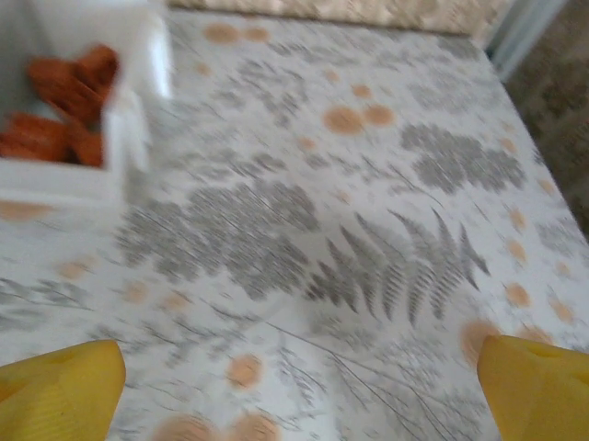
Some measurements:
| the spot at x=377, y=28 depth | 47 cm |
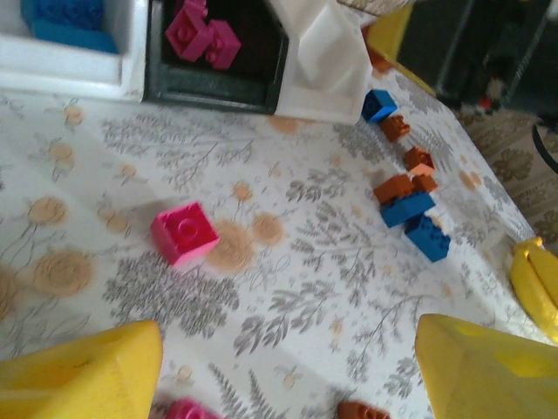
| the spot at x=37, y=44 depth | 20 cm |
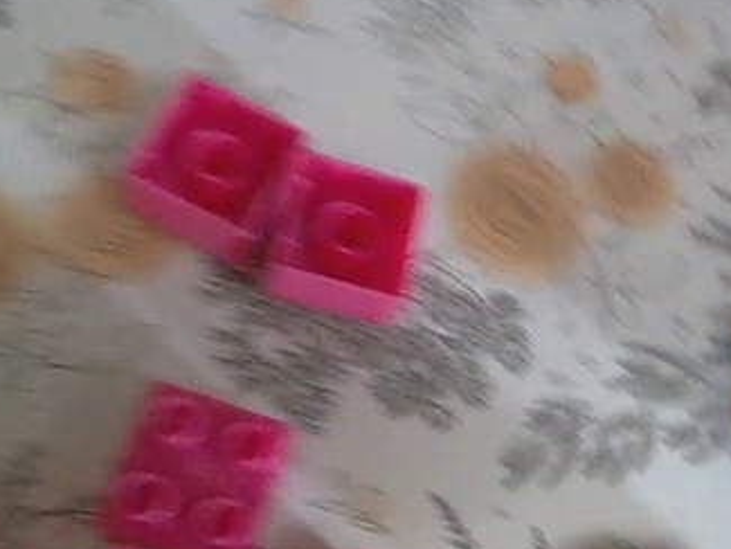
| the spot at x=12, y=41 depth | 23 cm |
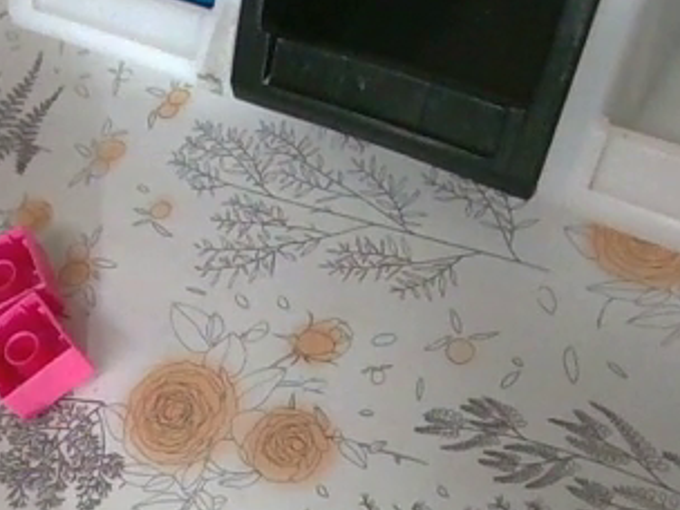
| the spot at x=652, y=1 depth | 27 cm |
